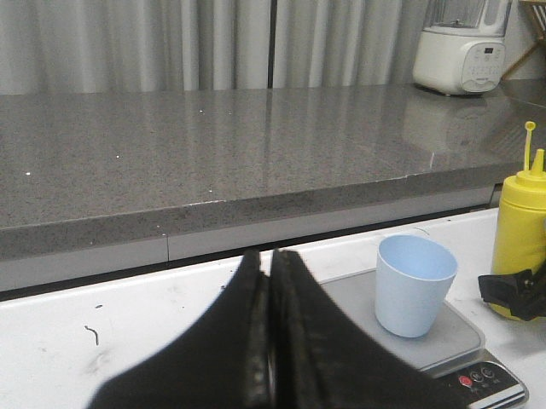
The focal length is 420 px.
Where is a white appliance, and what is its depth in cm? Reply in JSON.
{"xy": [459, 59], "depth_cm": 113.0}
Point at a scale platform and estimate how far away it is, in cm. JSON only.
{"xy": [454, 342], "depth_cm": 42.8}
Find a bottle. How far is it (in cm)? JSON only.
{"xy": [520, 239], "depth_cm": 47.0}
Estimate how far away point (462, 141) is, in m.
0.823
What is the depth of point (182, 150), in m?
0.705
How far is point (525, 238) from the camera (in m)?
0.466
